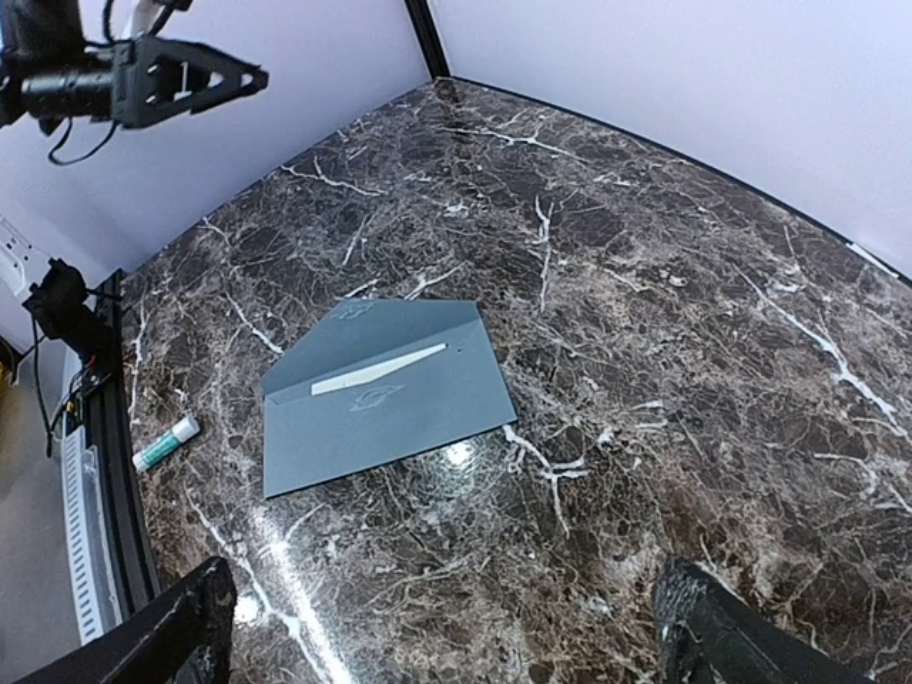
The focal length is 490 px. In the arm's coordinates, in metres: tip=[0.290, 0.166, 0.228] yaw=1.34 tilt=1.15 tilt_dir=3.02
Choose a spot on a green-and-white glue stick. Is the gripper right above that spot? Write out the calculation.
Green-and-white glue stick: pixel (153, 455)
Going straight down, the gripper lands at: (533, 647)
Gap right in the image ≈ -0.358 m
Gap up in the image ≈ 0.164 m
Image right, in the arm's axes = (cos(yaw), sin(yaw)) = (cos(1.34), sin(1.34)) = (0.229, 0.973)
Image up, in the arm's axes = (-sin(yaw), cos(yaw)) = (-0.973, 0.229)
Move = gap right × image right + gap up × image up = -0.358 × (0.229, 0.973) + 0.164 × (-0.973, 0.229) = (-0.242, -0.311) m
Goal = tip + move = (0.290, 0.166) + (-0.242, -0.311) = (0.048, -0.145) m
Length of the move = √((-0.242)² + (-0.311)²) = 0.394 m
Lined up (within 0.02 m)? 0.394 ≥ 0.02, so no
